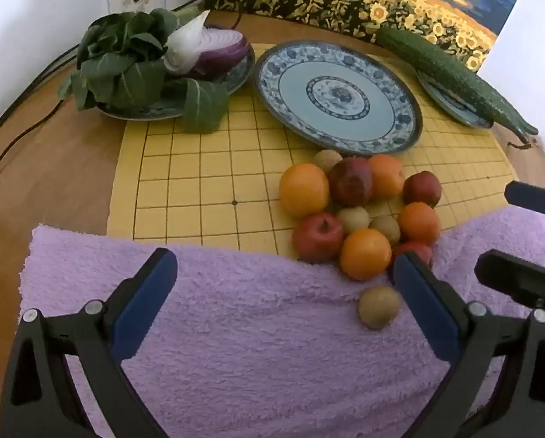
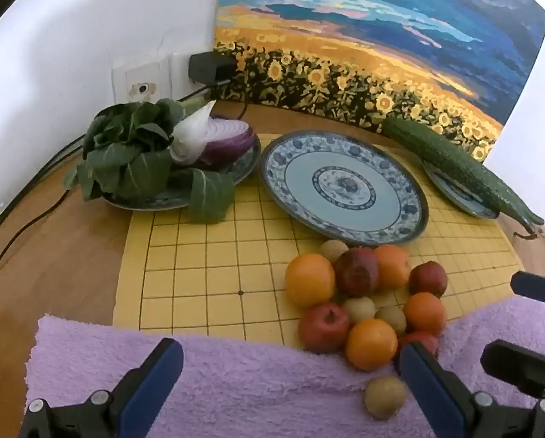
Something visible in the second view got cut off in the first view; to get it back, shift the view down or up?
up
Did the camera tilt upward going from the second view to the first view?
no
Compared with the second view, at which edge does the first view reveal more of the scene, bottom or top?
bottom
